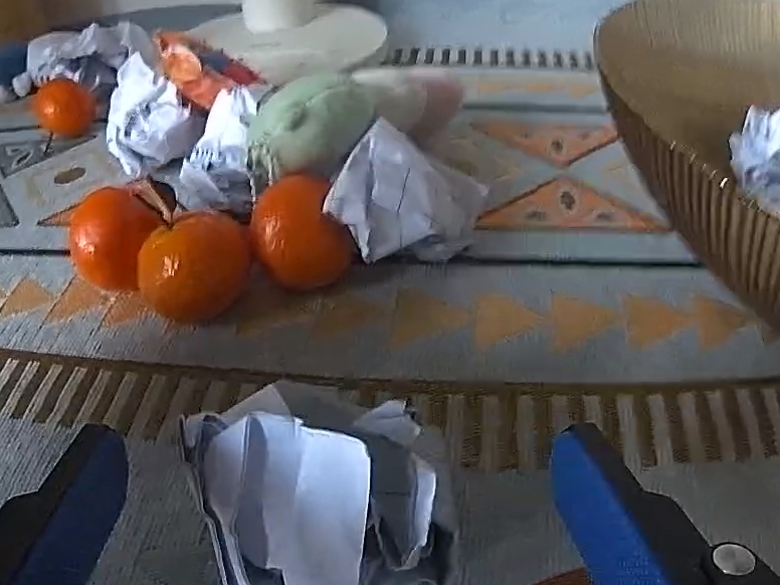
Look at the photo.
which way does the brown ribbed bowl at (688,62) need to move to get to the orange at (303,244)? left or right? Answer: left
Fingers open to 4.8 centimeters. Is the orange at (303,244) too wide for them? Answer: no
The green plush toy at (308,127) stays where it is. Does the brown ribbed bowl at (688,62) need to be moved left or right to reach it? Answer: left
Is the green plush toy at (308,127) narrow enough for a 2.6 centimeters grip? Answer: no
To bring the green plush toy at (308,127) over to the orange at (303,244), does the robot need to move it down or up in the image? Answer: down
The orange at (303,244) remains still. In the picture, must the brown ribbed bowl at (688,62) travel down or up to get to it? Answer: down
